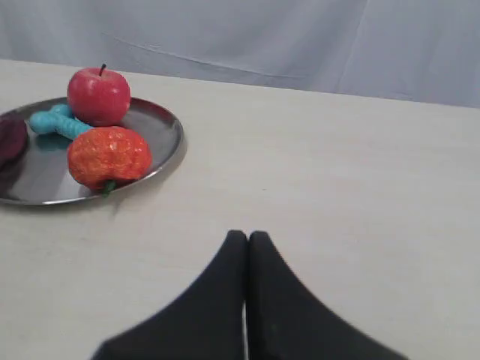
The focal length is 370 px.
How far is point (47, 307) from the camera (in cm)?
29.3
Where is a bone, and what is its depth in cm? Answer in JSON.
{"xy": [58, 123], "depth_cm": 47.9}
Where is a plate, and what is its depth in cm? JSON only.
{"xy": [161, 127], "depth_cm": 52.1}
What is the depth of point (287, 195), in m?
0.420
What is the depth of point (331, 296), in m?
0.313
